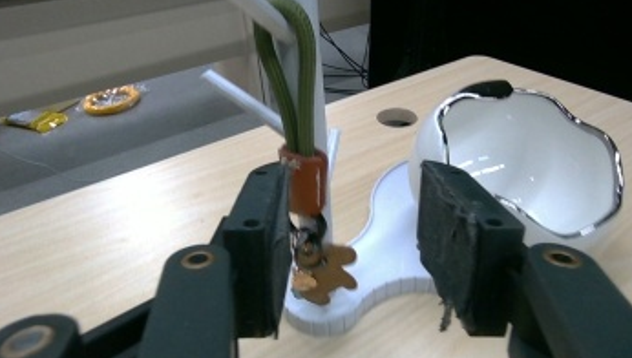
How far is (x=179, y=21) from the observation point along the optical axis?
4.763 feet

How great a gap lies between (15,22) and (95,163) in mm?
611

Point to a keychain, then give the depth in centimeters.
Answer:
[302, 172], 18.1 centimeters

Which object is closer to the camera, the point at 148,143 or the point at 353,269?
the point at 353,269

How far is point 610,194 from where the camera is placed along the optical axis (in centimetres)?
24.9

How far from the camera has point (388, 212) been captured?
1.071 ft

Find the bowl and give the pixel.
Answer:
[528, 165]

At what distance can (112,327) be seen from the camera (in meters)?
0.063

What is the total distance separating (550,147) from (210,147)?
1.113 feet

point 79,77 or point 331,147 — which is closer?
point 331,147

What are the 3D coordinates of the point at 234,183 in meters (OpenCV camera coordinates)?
(-0.081, 0.004, 0.397)

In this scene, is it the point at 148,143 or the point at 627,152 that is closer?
the point at 627,152

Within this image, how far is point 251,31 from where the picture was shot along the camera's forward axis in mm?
1624

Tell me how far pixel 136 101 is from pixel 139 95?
0.171 ft

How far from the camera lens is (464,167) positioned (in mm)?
314

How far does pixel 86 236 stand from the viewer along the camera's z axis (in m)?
0.347

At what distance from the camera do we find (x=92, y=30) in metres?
1.309

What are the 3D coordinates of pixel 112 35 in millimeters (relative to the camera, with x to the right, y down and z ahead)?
(-700, -494, 1353)

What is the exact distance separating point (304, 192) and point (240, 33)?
1.571 metres
